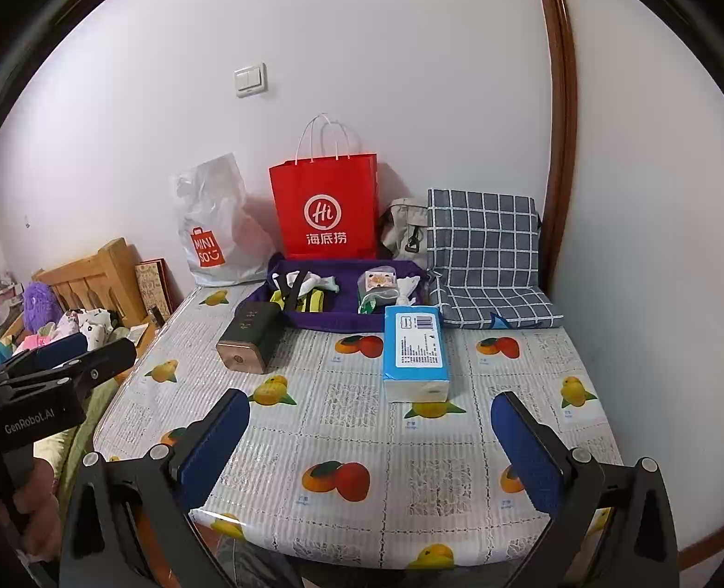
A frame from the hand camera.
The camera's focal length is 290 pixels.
Relative to the camera, the surface at (296,221) sits at a depth of 64.6 centimeters.
The z-distance from the camera to the surface at (343,149) is 65.7 centimeters.
Measured from the camera, the surface at (284,84) is 56.3 centimeters away.
Of the surface at (288,378) and the surface at (441,503), the camera is closer to the surface at (441,503).
Measured in 3D, the distance from the surface at (343,149) to the surface at (325,537) is 76.6 centimeters.
The surface at (444,124) lies at roughly 59.6 centimeters from the camera.
In camera coordinates, the surface at (325,537) has a depth of 22.9 centimeters.
